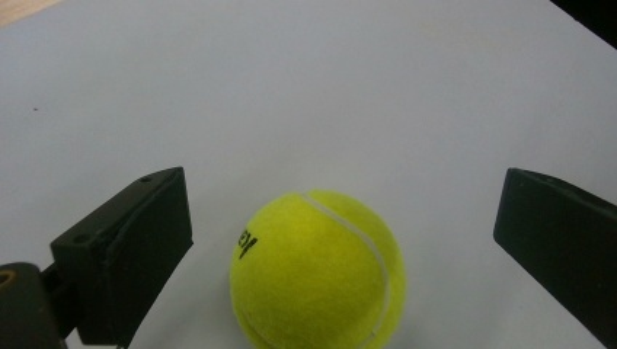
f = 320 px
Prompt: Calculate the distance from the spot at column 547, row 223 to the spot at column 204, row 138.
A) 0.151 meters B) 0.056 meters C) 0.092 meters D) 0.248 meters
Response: A

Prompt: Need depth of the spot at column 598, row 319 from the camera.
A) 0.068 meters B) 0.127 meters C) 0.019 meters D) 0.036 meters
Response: A

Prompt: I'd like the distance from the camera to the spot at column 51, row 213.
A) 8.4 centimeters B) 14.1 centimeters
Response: B

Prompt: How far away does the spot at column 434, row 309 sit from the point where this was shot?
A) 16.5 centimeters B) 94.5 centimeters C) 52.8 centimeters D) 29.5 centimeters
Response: A

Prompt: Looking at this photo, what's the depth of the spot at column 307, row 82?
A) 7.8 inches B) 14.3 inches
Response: A

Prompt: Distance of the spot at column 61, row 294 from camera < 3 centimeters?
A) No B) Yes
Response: A

